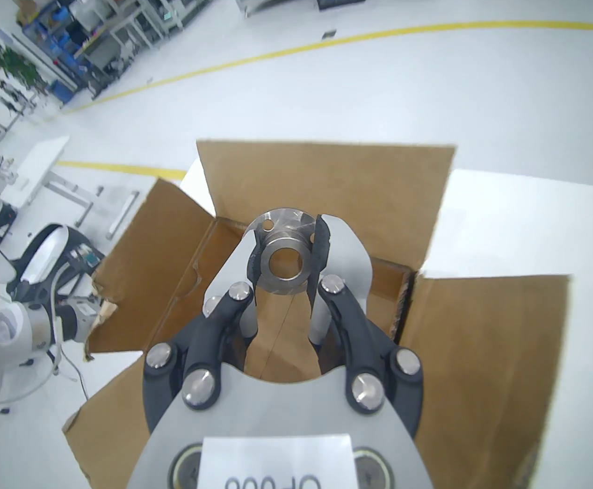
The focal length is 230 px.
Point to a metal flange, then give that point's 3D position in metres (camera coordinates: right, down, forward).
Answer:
(283, 264), at (-0.009, 0.012, 0.129)

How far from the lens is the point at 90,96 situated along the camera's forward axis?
3.716 meters

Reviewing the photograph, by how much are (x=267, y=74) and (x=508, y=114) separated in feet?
5.917

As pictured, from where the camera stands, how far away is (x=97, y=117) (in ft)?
10.195

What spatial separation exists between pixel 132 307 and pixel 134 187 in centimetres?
216.4

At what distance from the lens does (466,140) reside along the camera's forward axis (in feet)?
3.476

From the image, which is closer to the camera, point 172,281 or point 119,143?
point 172,281

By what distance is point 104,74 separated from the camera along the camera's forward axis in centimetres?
350.1

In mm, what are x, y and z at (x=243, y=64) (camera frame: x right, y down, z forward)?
(-536, -1798, 2105)

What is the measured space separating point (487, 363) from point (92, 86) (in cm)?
589.3

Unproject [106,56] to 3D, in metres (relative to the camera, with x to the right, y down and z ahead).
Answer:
(-3.354, -3.319, 3.416)

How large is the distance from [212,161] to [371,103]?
142.5cm

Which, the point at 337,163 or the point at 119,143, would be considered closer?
the point at 337,163

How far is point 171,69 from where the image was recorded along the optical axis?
2.767 m

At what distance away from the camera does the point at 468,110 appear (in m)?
1.114

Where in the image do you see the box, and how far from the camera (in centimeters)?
(325, 184), 23.3 centimeters

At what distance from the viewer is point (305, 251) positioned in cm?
12.7

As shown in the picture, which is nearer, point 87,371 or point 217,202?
point 217,202

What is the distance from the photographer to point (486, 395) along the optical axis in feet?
0.408
